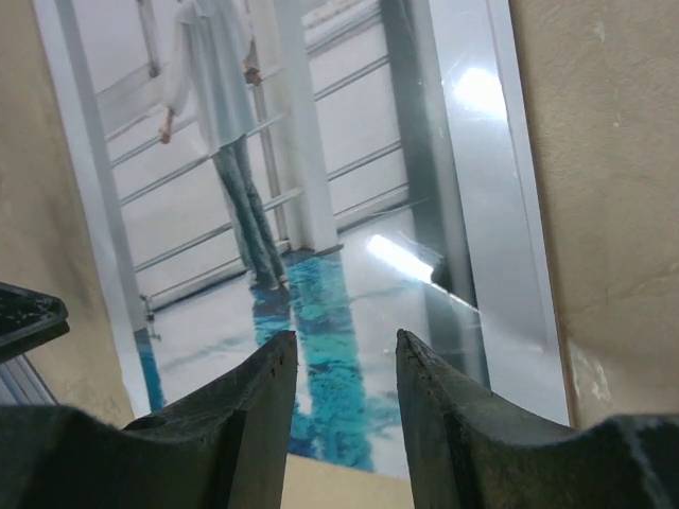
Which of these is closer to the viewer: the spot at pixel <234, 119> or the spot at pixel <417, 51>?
spot at pixel <417, 51>
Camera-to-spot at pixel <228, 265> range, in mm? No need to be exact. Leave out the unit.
238
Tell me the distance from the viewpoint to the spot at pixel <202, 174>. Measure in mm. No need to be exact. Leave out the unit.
237
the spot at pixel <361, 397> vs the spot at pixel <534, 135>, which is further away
spot at pixel <361, 397>
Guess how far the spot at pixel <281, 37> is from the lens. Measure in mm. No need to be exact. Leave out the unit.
193
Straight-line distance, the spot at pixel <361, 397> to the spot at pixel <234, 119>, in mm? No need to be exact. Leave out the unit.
140
